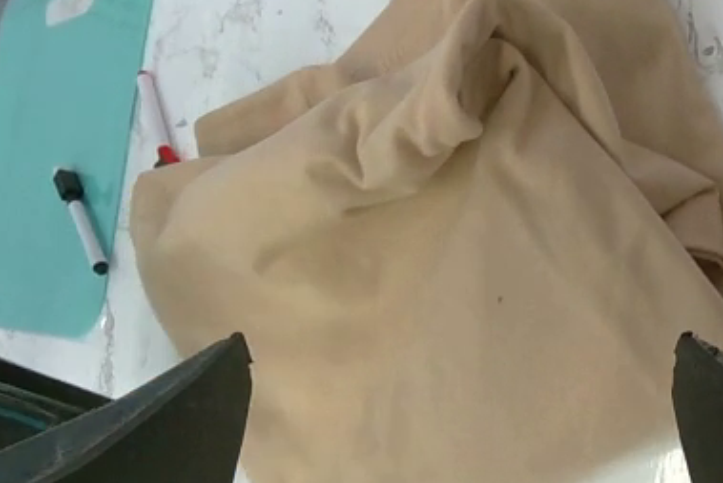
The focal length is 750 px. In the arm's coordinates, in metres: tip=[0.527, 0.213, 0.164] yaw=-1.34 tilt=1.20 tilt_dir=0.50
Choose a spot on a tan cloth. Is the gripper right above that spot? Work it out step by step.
Tan cloth: pixel (458, 230)
Spot straight below the gripper: (647, 389)
Offset right in the image ≈ -0.060 m
Offset up in the image ≈ 0.057 m
Image right, in the arm's axes = (cos(yaw), sin(yaw)) = (cos(-1.34), sin(-1.34)) = (0.229, -0.973)
Image up, in the arm's axes = (-sin(yaw), cos(yaw)) = (0.973, 0.229)
Move = offset right * image right + offset up * image up = -0.060 * (0.229, -0.973) + 0.057 * (0.973, 0.229) = (0.042, 0.071) m
New position = tip + move = (0.527, 0.213) + (0.042, 0.071) = (0.569, 0.284) m
Length of the move = sqrt(0.042^2 + 0.071^2) = 0.082 m
Lined up (within 0.02 m)? 0.082 >= 0.02, so no
